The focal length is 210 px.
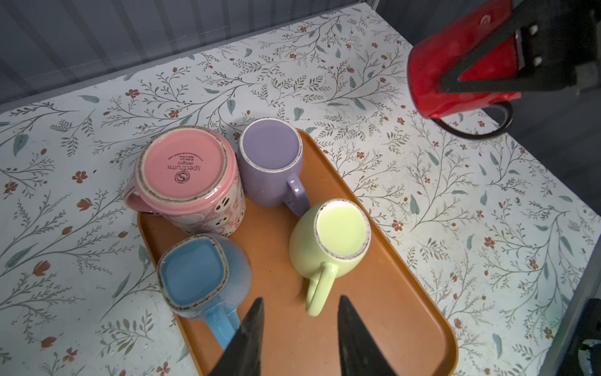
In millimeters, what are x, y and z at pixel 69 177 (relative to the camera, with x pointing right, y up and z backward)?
(-307, 13, -280)

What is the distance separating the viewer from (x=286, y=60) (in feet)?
1.423

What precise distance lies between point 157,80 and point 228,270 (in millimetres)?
356

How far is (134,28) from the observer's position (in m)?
0.352

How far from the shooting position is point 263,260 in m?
0.278

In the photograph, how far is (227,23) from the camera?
1.429 feet

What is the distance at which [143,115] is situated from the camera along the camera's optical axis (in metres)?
0.332

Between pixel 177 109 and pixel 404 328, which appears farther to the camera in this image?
pixel 177 109

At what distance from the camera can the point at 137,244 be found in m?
0.264

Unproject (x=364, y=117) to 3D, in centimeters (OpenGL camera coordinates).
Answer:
(12.3, 12.9, -41.0)

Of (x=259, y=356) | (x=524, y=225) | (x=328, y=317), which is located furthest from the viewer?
(x=524, y=225)

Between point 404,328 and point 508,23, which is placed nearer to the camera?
point 508,23

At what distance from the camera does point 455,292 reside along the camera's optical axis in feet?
1.009

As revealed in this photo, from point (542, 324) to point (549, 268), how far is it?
92 millimetres

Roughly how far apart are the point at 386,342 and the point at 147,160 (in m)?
0.326

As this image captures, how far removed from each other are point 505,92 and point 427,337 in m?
0.276

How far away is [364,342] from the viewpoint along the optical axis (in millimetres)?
68
